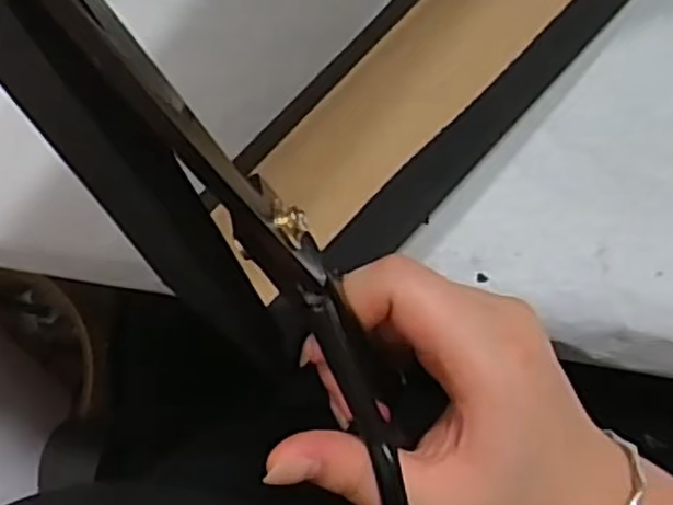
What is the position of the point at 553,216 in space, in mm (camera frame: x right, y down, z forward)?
(106, -17, 401)

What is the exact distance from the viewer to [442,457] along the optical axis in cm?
25.9

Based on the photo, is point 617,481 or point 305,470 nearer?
point 305,470

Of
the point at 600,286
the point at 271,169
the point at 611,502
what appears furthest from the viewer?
the point at 600,286

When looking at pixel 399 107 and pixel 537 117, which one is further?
pixel 537 117

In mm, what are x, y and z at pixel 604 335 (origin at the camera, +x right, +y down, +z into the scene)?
(132, 43, 401)

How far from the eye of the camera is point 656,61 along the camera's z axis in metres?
0.402

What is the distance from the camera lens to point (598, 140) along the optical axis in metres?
0.404

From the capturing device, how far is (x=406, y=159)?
32.9 cm

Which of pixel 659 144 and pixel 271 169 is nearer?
pixel 271 169

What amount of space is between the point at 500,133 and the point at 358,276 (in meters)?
0.172

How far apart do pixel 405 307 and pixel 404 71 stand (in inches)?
5.57

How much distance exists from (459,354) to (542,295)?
0.160 metres

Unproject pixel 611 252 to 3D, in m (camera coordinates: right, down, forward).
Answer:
(0.132, 0.001, 0.395)

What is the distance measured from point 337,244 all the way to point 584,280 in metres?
0.148

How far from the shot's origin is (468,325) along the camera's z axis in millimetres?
253

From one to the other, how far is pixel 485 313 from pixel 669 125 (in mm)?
199

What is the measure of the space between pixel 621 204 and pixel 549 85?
6.9 centimetres

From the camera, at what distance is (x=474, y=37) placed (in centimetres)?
35.6

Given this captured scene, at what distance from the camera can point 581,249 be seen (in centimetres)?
39.7

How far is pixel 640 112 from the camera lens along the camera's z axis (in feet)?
1.326

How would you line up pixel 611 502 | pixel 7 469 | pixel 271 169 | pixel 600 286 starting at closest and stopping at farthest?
pixel 611 502 < pixel 271 169 < pixel 600 286 < pixel 7 469

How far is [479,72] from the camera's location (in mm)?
344
